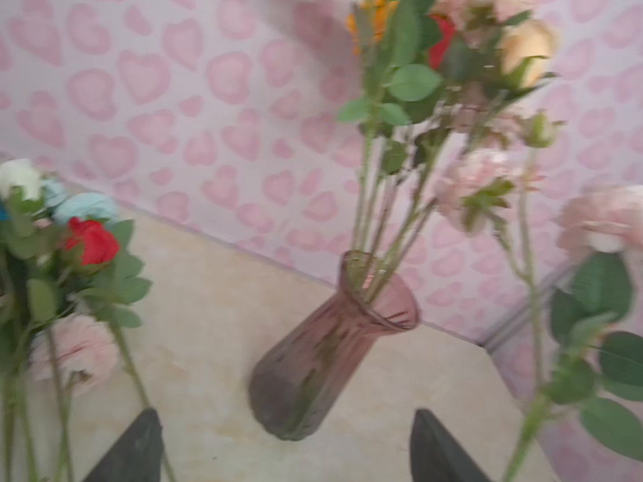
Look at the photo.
lateral correction for the ribbed mauve vase: Right
the pale pink flower located at <86, 348> offset left or right of the gripper: 19cm left
sensor-to-pale pink flower located at <86, 348> distance: 38cm
the ribbed mauve vase along-axis offset from fingertips: 24cm
TCP advance needed to reach the pink rose located at <632, 219>: 15cm
fingertip-to-pink rose located at <632, 219> lateral offset: 22cm right
